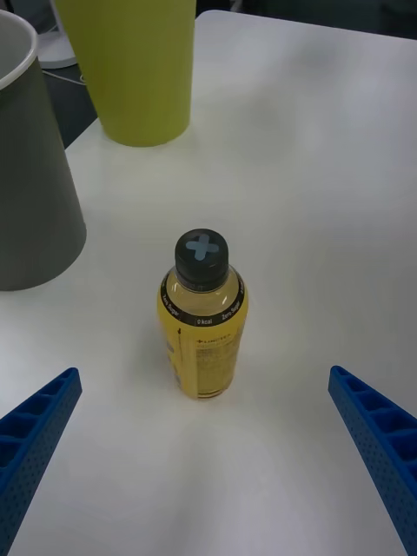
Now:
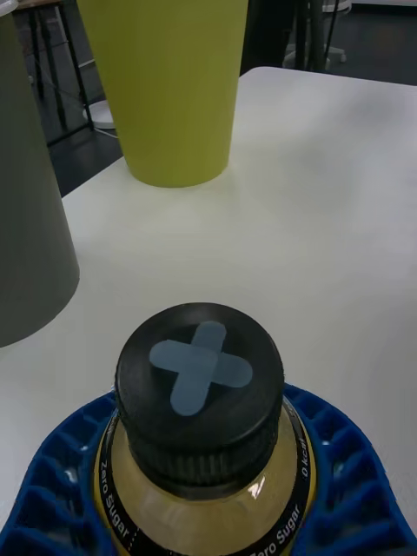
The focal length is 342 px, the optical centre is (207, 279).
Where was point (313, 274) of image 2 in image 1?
[262, 211]
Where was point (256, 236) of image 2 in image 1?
[218, 185]
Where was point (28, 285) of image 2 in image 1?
[57, 238]
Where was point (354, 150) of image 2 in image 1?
[295, 101]
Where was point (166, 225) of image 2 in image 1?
[146, 181]
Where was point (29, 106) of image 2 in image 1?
[48, 108]
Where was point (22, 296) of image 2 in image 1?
[54, 247]
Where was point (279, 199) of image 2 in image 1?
[234, 151]
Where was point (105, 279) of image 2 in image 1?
[106, 229]
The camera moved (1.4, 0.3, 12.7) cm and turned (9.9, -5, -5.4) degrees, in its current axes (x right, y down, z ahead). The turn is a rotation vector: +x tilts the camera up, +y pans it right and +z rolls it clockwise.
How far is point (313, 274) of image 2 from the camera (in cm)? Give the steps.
In image 1: (262, 211)
Lens distortion: small
With the camera's turn undone = (262, 211) rotated by (-9.9, 5, 5.4) degrees = (295, 277)
Shift in x = 295 - 313 = -18 px
Pixels from centre = 295 - 207 = 88 px
Depth = (focal length * move right - pixels from centre * move ahead) / shift = (342 * 1.4 - 88 * 12.7) / (-18) = (478.8 - 1117.6) / (-18) = -638.8 / (-18) = 35.5 cm
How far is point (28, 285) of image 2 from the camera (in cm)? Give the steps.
In image 1: (57, 238)
Lens distortion: small
With the camera's turn undone = (57, 238) rotated by (-9.9, 5, 5.4) degrees = (94, 286)
Shift in x = 94 - 28 = 66 px
Pixels from centre = 94 - 207 = -113 px
Depth = (focal length * move right - pixels from centre * move ahead) / shift = (342 * 1.4 - (-113) * 12.7) / 66 = (478.8 - (-1435.1)) / 66 = 1913.9 / 66 = 29.0 cm
